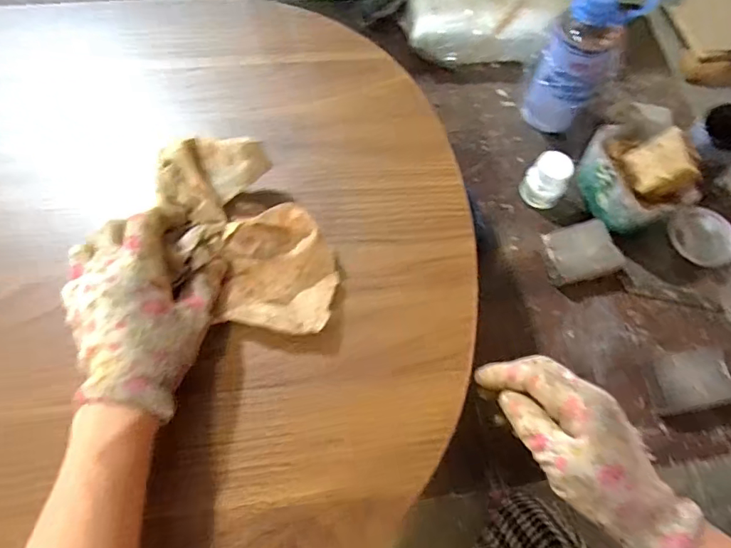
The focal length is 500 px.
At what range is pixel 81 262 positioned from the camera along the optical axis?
1.093ft

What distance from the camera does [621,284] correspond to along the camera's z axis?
499mm

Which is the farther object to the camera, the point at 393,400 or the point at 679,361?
the point at 679,361

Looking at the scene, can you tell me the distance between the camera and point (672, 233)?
0.51 meters

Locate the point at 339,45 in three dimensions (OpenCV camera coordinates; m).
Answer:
(-0.024, -0.220, 0.477)

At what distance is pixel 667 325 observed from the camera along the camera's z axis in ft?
1.57

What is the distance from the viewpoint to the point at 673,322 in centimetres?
47.9

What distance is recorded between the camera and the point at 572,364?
465 millimetres

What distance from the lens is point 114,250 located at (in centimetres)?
32.6

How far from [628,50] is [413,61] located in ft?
0.92

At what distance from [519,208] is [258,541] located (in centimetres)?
40.1

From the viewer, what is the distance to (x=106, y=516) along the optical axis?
26.7cm

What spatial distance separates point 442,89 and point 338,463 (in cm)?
44.6

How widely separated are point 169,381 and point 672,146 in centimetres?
46.1

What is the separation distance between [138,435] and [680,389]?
435 mm

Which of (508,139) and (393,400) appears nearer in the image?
(393,400)

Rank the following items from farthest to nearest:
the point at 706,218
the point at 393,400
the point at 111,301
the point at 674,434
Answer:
the point at 706,218, the point at 674,434, the point at 393,400, the point at 111,301

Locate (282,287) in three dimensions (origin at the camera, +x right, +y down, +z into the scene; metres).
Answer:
(-0.062, 0.010, 0.374)

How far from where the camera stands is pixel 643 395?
449 millimetres

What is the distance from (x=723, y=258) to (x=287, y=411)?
1.524 feet

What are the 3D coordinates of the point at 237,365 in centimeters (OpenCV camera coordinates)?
(-9.1, 6.5, 35.7)

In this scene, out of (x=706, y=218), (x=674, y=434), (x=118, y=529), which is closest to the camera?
(x=118, y=529)

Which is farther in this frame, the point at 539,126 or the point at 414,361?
the point at 539,126
